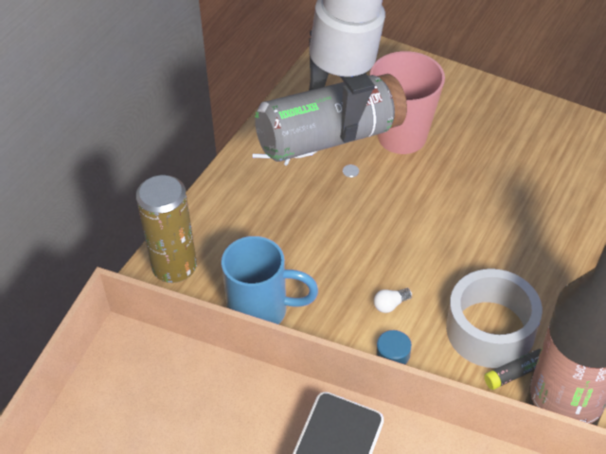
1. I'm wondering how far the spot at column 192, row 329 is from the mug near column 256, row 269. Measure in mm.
100 millimetres
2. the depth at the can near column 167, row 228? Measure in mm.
1083 millimetres
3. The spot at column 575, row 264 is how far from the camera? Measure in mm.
1173 millimetres
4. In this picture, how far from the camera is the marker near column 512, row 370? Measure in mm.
1063 millimetres
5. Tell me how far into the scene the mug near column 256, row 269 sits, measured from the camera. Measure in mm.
1133 millimetres
